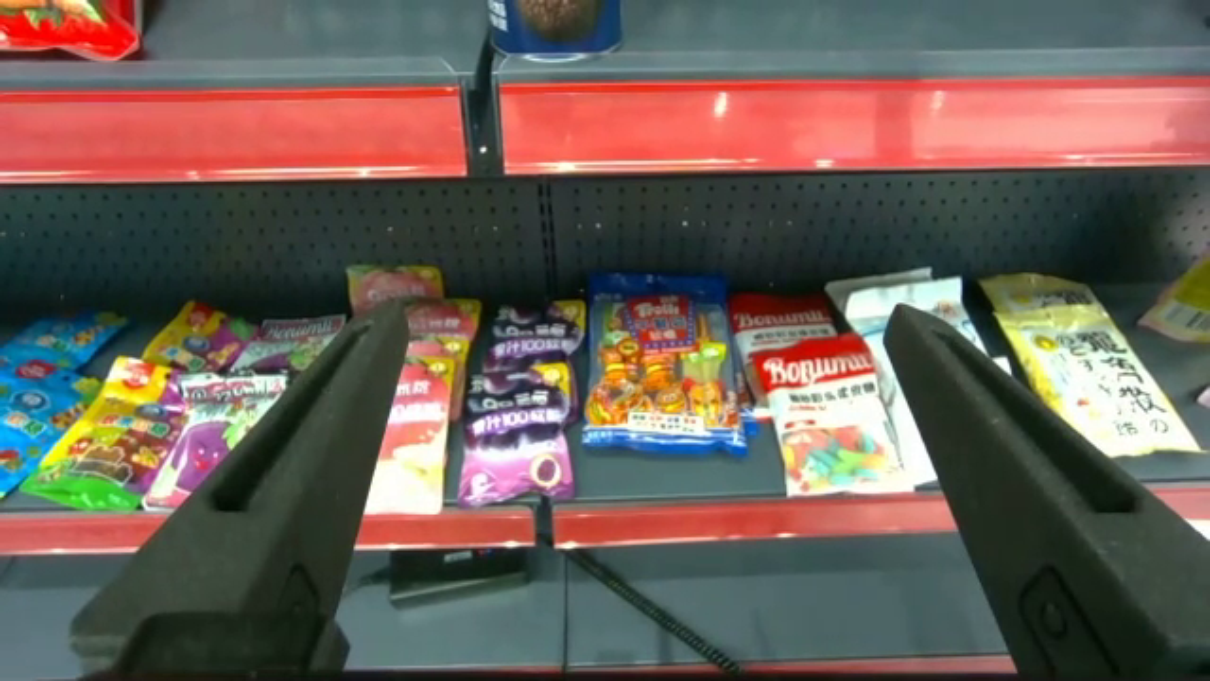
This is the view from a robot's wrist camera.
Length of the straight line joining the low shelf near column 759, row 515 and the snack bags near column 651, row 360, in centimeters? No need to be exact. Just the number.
19
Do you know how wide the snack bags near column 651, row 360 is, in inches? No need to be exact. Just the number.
6
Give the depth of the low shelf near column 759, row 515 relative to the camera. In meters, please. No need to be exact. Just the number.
0.59
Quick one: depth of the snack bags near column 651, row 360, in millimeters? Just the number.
652
